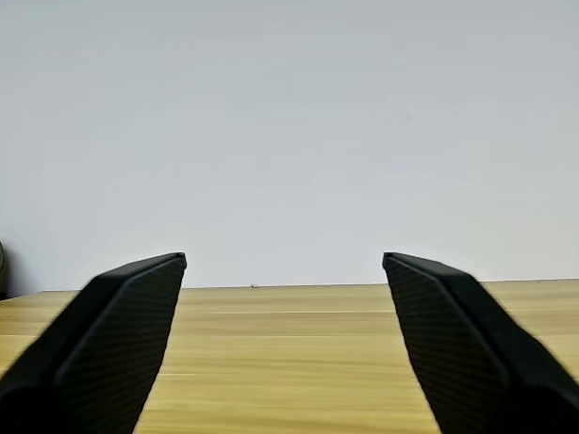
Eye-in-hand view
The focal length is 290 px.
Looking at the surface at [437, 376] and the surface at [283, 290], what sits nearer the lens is the surface at [437, 376].
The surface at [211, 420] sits 10in from the camera.
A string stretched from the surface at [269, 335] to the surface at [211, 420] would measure 7in.
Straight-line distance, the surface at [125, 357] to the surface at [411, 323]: 3in.
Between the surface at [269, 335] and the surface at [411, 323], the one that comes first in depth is the surface at [411, 323].
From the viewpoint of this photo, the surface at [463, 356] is 2in away.
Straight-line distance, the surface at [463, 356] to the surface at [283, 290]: 25in.
